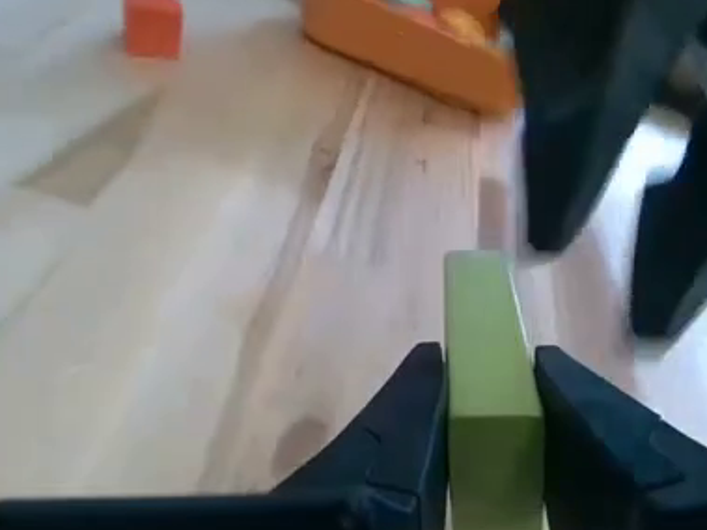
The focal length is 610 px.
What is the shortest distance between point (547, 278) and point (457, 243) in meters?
0.055

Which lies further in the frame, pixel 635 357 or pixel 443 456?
pixel 635 357

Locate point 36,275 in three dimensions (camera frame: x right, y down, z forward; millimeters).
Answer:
(-119, 4, 249)

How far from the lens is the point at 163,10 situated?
36.7 centimetres

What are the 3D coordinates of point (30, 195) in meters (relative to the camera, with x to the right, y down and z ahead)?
(-0.135, -0.030, 0.277)

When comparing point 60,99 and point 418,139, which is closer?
point 60,99

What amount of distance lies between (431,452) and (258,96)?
13.57 inches

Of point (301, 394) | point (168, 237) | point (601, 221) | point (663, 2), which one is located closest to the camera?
point (663, 2)

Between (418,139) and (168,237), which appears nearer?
(168,237)

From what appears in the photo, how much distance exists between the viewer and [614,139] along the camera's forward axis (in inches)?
4.95

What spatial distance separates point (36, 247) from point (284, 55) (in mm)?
235

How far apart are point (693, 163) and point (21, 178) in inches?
10.56

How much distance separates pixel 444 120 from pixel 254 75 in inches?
5.18

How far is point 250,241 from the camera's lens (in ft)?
0.956

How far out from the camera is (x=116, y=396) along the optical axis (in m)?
0.221

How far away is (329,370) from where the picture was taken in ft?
0.821

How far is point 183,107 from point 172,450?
0.209 m

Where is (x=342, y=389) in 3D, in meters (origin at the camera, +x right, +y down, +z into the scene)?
(-0.003, 0.050, 0.245)

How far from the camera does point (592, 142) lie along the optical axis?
0.407 feet

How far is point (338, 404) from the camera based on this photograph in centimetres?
24.0

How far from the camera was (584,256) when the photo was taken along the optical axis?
0.355 m

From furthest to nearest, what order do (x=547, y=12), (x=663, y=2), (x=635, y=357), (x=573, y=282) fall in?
(x=573, y=282)
(x=635, y=357)
(x=547, y=12)
(x=663, y=2)

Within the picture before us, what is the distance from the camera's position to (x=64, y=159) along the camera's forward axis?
298 mm
